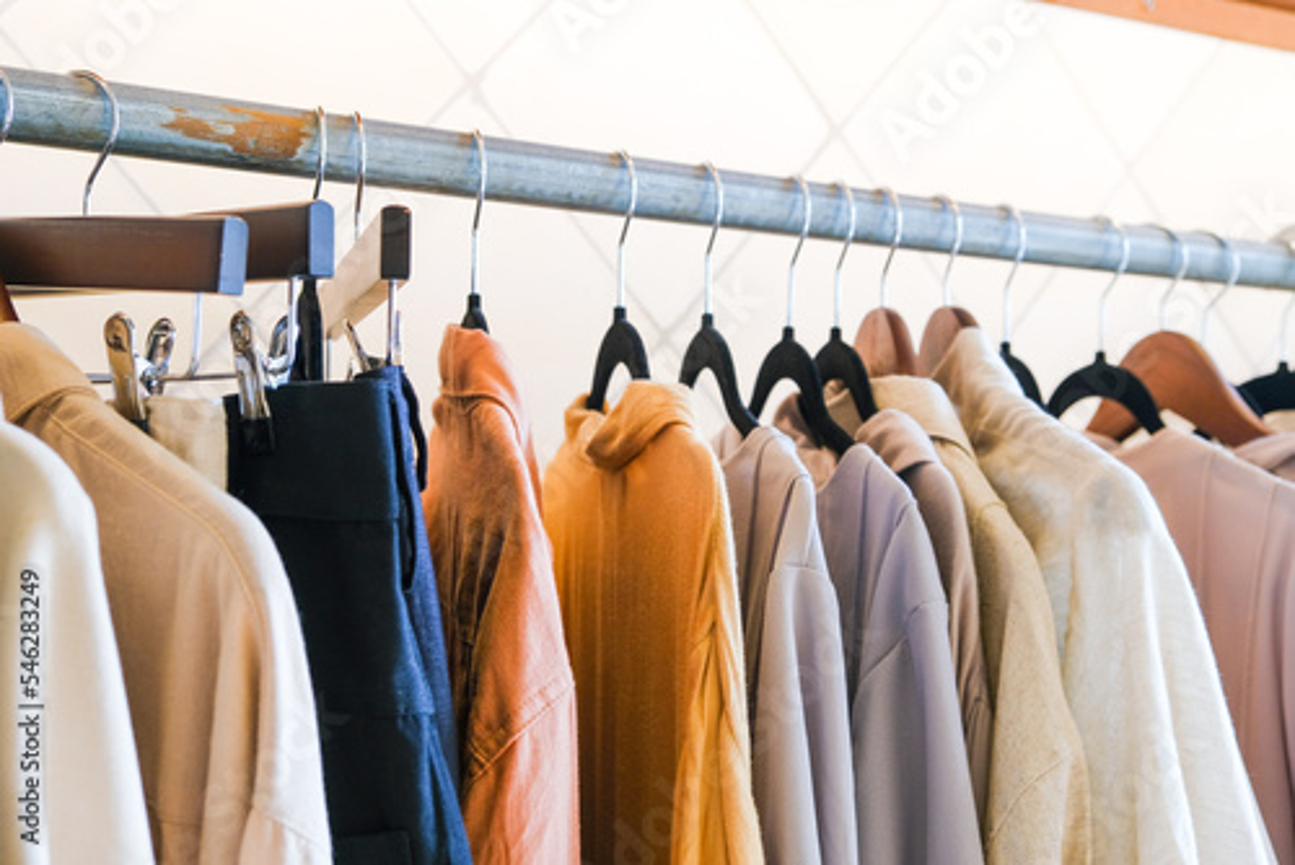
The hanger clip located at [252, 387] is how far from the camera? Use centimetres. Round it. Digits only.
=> 95
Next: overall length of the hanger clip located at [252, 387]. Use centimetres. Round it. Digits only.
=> 7
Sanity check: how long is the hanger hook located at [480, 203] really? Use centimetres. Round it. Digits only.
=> 9
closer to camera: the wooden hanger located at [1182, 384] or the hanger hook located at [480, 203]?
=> hanger hook
